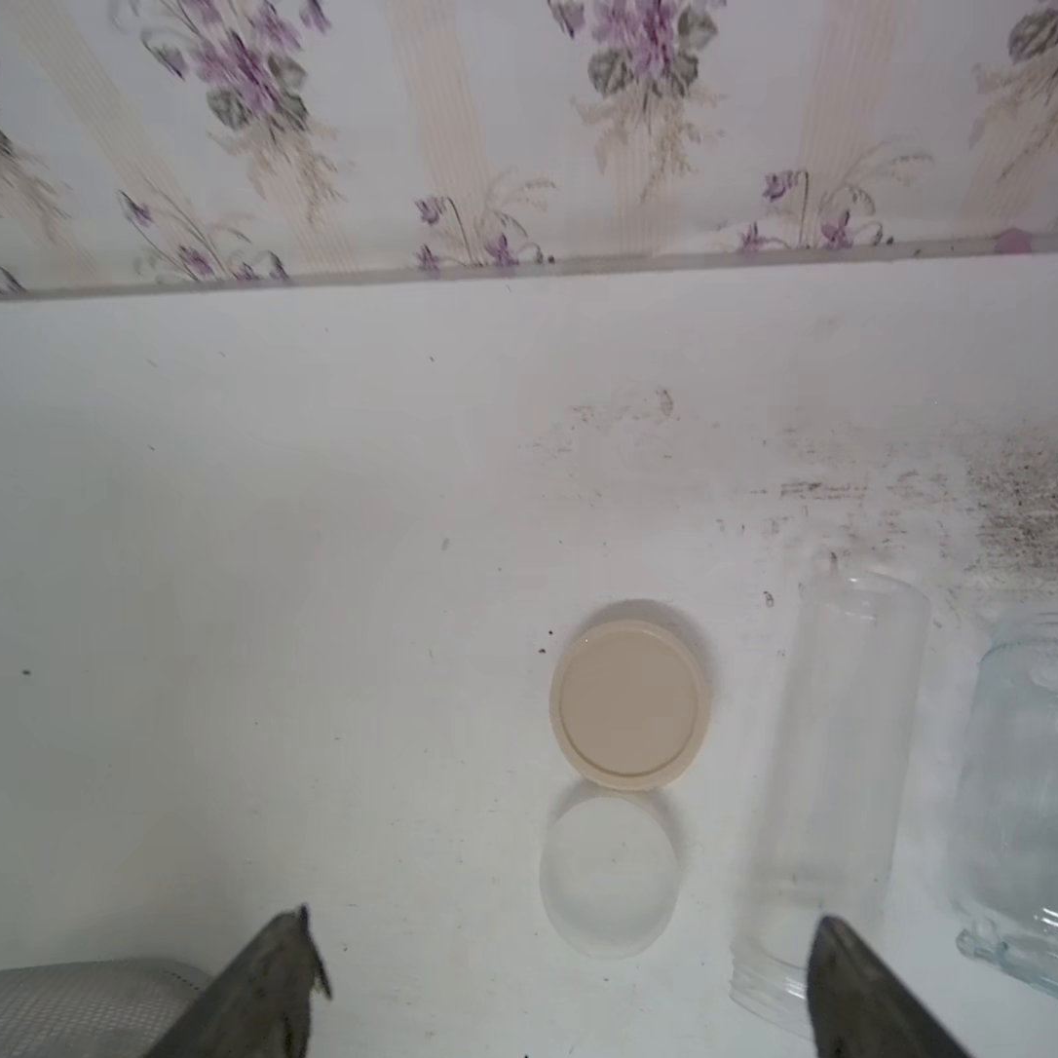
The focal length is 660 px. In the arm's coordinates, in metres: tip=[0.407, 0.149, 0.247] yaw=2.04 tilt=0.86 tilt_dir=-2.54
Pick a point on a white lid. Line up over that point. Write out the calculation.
White lid: at (610, 875)
Spot straight below the gripper: (630, 898)
Gap right in the picture: about -0.009 m
Gap up in the picture: about 0.009 m
Picture right, in the arm's axes = (cos(yaw), sin(yaw)) = (cos(2.04), sin(2.04)) = (-0.452, 0.892)
Picture up, in the arm's axes = (-sin(yaw), cos(yaw)) = (-0.892, -0.452)
Move = gap right * picture right + gap up * picture up = -0.009 * (-0.452, 0.892) + 0.009 * (-0.892, -0.452) = (-0.004, -0.012) m
New position = tip + move = (0.407, 0.149) + (-0.004, -0.012) = (0.403, 0.137) m
Distance to move = sqrt((-0.004)^2 + (-0.012)^2) = 0.013 m
Lined up before the move (within 0.02 m)? 0.013 < 0.02, so yes
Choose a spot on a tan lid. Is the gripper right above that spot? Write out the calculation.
Tan lid: at (629, 704)
Spot straight below the gripper: (630, 898)
Gap right in the picture: about 0.003 m
Gap up in the picture: about 0.085 m
Picture right, in the arm's axes = (cos(yaw), sin(yaw)) = (cos(2.04), sin(2.04)) = (-0.452, 0.892)
Picture up, in the arm's axes = (-sin(yaw), cos(yaw)) = (-0.892, -0.452)
Move = gap right * picture right + gap up * picture up = 0.003 * (-0.452, 0.892) + 0.085 * (-0.892, -0.452) = (-0.077, -0.036) m
New position = tip + move = (0.407, 0.149) + (-0.077, -0.036) = (0.330, 0.113) m
Distance to move = sqrt((-0.077)^2 + (-0.036)^2) = 0.085 m
Lined up (within 0.02 m)? 0.085 >= 0.02, so no
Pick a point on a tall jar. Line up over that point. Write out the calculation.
Tall jar: at (844, 790)
Spot straight below the gripper: (630, 898)
Gap right in the picture: about 0.104 m
Gap up in the picture: about 0.046 m
Picture right, in the arm's axes = (cos(yaw), sin(yaw)) = (cos(2.04), sin(2.04)) = (-0.452, 0.892)
Picture up, in the arm's axes = (-sin(yaw), cos(yaw)) = (-0.892, -0.452)
Move = gap right * picture right + gap up * picture up = 0.104 * (-0.452, 0.892) + 0.046 * (-0.892, -0.452) = (-0.088, 0.072) m
New position = tip + move = (0.407, 0.149) + (-0.088, 0.072) = (0.319, 0.221) m
Distance to move = sqrt((-0.088)^2 + 0.072^2) = 0.114 m
Lined up before the move (within 0.02 m)? 0.114 >= 0.02, so no
